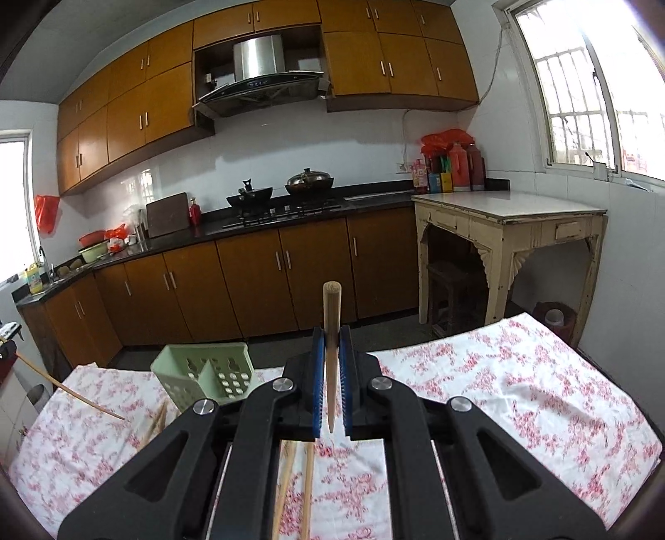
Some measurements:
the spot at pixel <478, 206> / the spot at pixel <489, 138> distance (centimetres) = 118
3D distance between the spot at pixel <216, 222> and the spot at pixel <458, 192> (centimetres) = 164
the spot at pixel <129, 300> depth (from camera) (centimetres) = 141
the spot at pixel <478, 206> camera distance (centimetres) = 82
